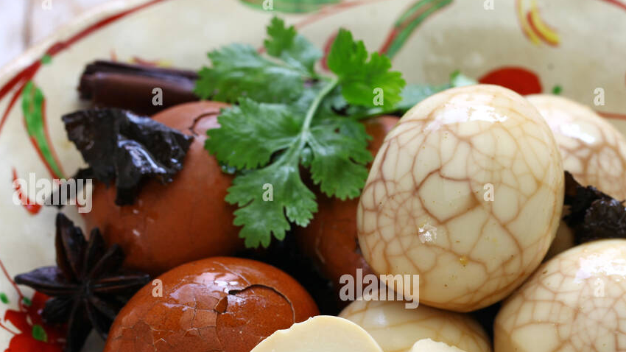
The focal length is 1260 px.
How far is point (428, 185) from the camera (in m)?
0.28
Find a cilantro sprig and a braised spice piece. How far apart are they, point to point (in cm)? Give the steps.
Cilantro sprig: pixel (293, 124), depth ≈ 31.2 cm
Braised spice piece: pixel (82, 284), depth ≈ 31.1 cm
Gap in the image plane ≈ 6.5 cm
Depth gap = 31.2 − 31.1 = 0.1 cm
Straight-line distance = √(gap in the image plane² + depth gap²) = √(6.5² + 0.1²) = 6.5 cm
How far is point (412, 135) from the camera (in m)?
0.28
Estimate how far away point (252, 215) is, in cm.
30.4
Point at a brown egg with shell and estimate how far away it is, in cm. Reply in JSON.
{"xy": [174, 204], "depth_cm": 30.7}
